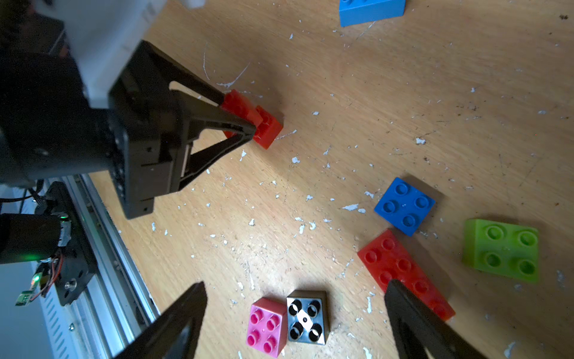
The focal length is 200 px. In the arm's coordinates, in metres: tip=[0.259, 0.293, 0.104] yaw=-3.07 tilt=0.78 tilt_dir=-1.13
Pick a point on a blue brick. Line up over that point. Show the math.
Blue brick: at (405, 205)
Where the gripper would land: (326, 264)
Gap right in the picture ~ 0.066 m
Gap up in the picture ~ 0.045 m
Picture right, in the arm's axes = (cos(yaw), sin(yaw)) = (cos(-3.07), sin(-3.07)) = (-0.997, -0.072)
Picture up, in the arm's axes = (-sin(yaw), cos(yaw)) = (0.072, -0.997)
Move = gap right * picture right + gap up * picture up = 0.066 * (-0.997, -0.072) + 0.045 * (0.072, -0.997) = (-0.063, -0.050) m
Target = tip + move = (0.259, 0.293) + (-0.063, -0.050) = (0.196, 0.243) m
Distance to move = sqrt((-0.063)**2 + (-0.050)**2) = 0.080 m
Lined up before moving (within 0.02 m)? 0.080 >= 0.02, so no
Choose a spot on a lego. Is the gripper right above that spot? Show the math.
Lego: at (268, 320)
Where the gripper would land: (326, 264)
Gap right in the picture ~ -0.047 m
Gap up in the picture ~ -0.043 m
Picture right, in the arm's axes = (cos(yaw), sin(yaw)) = (cos(-3.07), sin(-3.07)) = (-0.997, -0.072)
Picture up, in the arm's axes = (-sin(yaw), cos(yaw)) = (0.072, -0.997)
Move = gap right * picture right + gap up * picture up = -0.047 * (-0.997, -0.072) + (-0.043) * (0.072, -0.997) = (0.044, 0.046) m
Target = tip + move = (0.259, 0.293) + (0.044, 0.046) = (0.303, 0.339) m
Distance to move = sqrt(0.044**2 + 0.046**2) = 0.064 m
Lined up (within 0.02 m)? 0.064 >= 0.02, so no
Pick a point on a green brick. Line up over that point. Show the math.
Green brick: at (501, 246)
Where the gripper would land: (326, 264)
Gap right in the picture ~ 0.119 m
Gap up in the picture ~ 0.019 m
Picture right, in the arm's axes = (cos(yaw), sin(yaw)) = (cos(-3.07), sin(-3.07)) = (-0.997, -0.072)
Picture up, in the arm's axes = (-sin(yaw), cos(yaw)) = (0.072, -0.997)
Move = gap right * picture right + gap up * picture up = 0.119 * (-0.997, -0.072) + 0.019 * (0.072, -0.997) = (-0.117, -0.028) m
Target = tip + move = (0.259, 0.293) + (-0.117, -0.028) = (0.142, 0.265) m
Distance to move = sqrt((-0.117)**2 + (-0.028)**2) = 0.120 m
Lined up before moving (within 0.02 m)? 0.120 >= 0.02, so no
